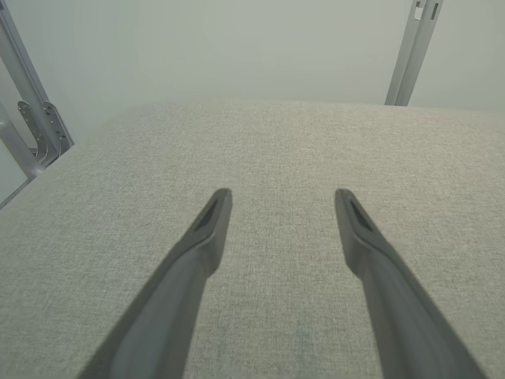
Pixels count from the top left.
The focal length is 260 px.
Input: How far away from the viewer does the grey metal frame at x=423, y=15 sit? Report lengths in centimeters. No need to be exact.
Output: 61
